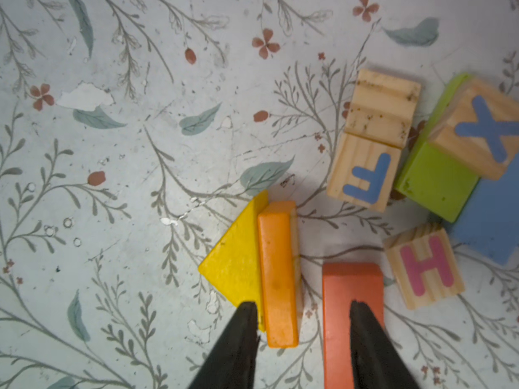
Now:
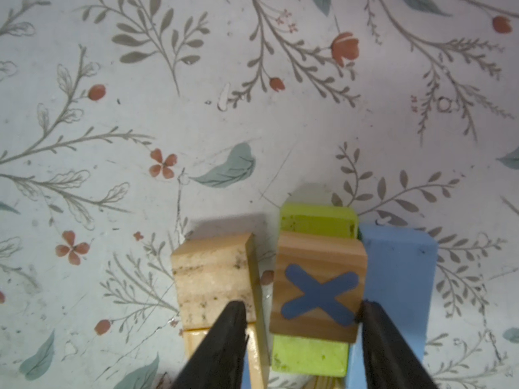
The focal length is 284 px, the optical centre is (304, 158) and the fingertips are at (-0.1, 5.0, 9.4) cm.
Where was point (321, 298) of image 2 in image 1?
[489, 132]
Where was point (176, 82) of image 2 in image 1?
out of view
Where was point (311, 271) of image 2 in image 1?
[492, 107]
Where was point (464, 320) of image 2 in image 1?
out of view
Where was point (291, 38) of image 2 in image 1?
out of view
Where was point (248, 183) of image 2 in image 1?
[425, 51]
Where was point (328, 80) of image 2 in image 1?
out of view
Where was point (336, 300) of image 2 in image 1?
[500, 139]
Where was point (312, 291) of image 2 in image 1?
[485, 123]
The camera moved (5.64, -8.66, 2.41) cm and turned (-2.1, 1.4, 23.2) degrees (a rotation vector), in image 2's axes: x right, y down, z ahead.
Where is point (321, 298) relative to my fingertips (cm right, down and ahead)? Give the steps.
In image 1: (489, 132)
Lens distortion: small
With the camera's turn undone = (489, 132) rotated by (2.1, -1.4, -23.2) degrees = (454, 53)
Disparity in y = 53 - 298 = -245 px
Pixels from centre = 53 - 158 = -105 px
Depth = (focal length * move down - pixels from centre * move ahead) / disparity = (284 * (-8.66) - (-105) * 2.41) / (-245) = (-2459.44 - (-253.05)) / (-245) = -2206.39 / (-245) = 9.0 cm
Right of the camera ≈ 0.5 cm
Down from the camera ≈ 4.2 cm
From the fingertips = (right, down, depth) - fingertips = (0.5, 4.2, 9.0) - (-0.1, 5.0, 9.4) = (0.6, -0.8, -0.4) cm
Between the fingers? yes
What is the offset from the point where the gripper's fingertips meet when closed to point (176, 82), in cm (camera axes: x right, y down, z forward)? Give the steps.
In image 1: out of view, so can't triangulate
Depth ≈ 11.7 cm
Right of the camera = (x - centre x) * depth / focal length = (176 - 304) * 11.7 / 284 = -5.3 cm
Down from the camera = (y - centre y) * depth / focal length = (82 - 158) * 11.7 / 284 = -3.1 cm
From the fingertips = (right, down, depth) - fingertips = (-5.3, -3.1, 11.7) - (-0.1, 5.0, 9.4) = (-5.2, -8.1, 2.3) cm
Between the fingers? no
